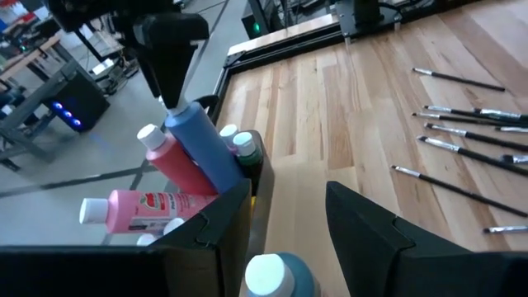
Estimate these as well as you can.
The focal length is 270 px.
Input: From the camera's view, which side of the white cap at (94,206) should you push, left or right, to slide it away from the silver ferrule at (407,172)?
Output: right
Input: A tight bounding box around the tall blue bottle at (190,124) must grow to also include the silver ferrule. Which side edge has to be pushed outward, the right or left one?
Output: right
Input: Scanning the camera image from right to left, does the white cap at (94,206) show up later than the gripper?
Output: yes
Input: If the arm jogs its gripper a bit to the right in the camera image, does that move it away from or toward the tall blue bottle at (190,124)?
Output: away from
